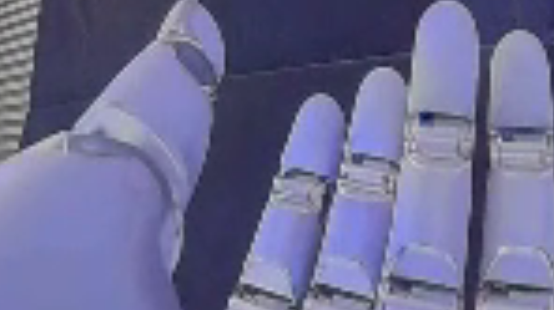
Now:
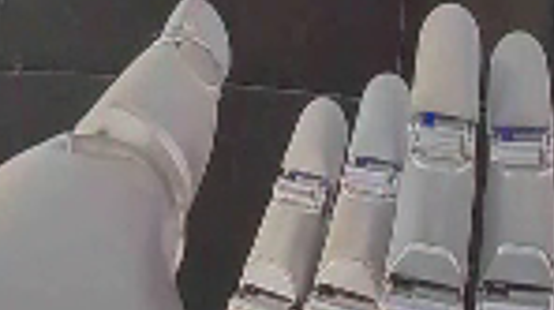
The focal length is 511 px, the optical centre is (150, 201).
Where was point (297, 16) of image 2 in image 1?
out of view
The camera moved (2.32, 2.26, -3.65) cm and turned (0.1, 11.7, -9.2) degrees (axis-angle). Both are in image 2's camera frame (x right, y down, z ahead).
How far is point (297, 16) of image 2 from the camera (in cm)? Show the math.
Match in image 1: out of view, so can't triangulate
Depth ≈ 78.9 cm
